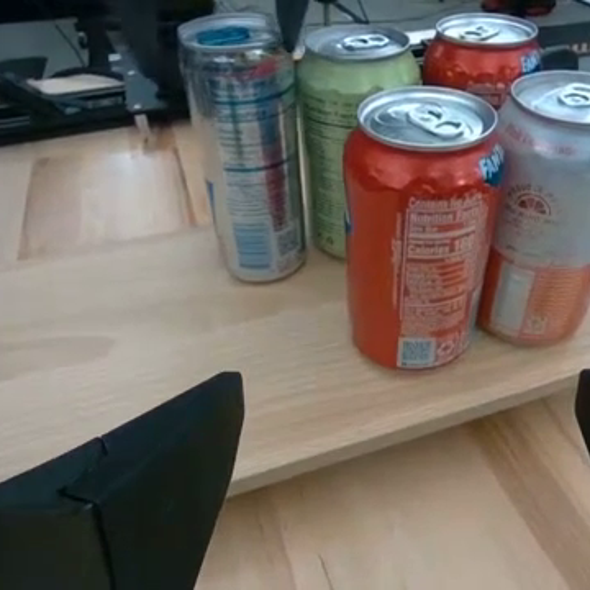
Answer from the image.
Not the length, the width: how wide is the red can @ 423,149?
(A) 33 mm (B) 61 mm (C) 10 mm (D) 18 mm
(B) 61 mm
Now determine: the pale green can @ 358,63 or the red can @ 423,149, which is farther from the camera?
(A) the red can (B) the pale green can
(B) the pale green can
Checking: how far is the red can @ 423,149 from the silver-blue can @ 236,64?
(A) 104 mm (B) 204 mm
(A) 104 mm
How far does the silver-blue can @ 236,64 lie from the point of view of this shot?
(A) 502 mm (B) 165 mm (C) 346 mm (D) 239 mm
(D) 239 mm
